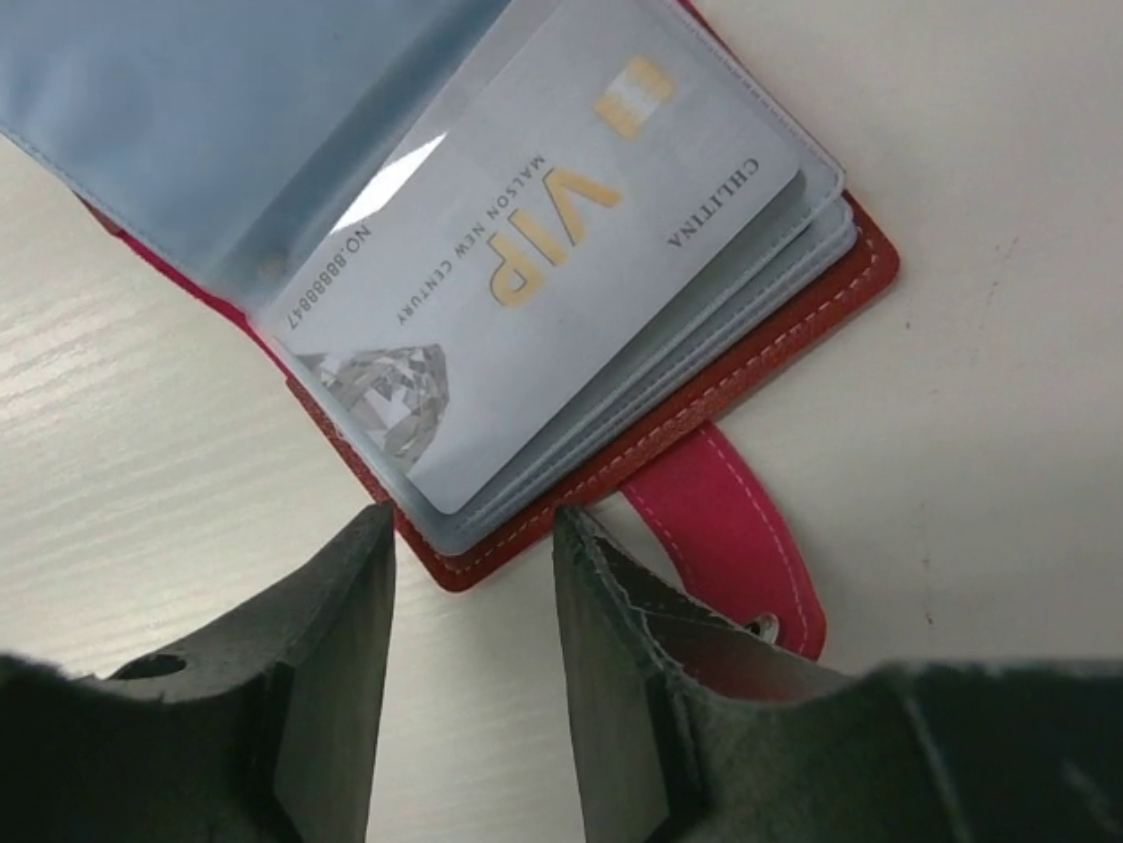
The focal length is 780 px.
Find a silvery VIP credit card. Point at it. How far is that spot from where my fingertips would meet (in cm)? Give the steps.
Where the fingertips would meet: at (472, 518), depth ≈ 15.0 cm
Silvery VIP credit card: at (466, 302), depth ≈ 13.9 cm
Forward = object depth - fingertip depth = 13.9 - 15.0 = -1.1 cm
Right of the fingertips ≈ -0.1 cm
Down from the fingertips ≈ -4.0 cm
Straight-line distance = √(forward² + right² + down²) = √((-1.1)² + (-0.1)² + (-4.0)²) = 4.1 cm
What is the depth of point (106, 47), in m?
0.145
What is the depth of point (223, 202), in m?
0.150
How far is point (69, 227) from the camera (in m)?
0.178
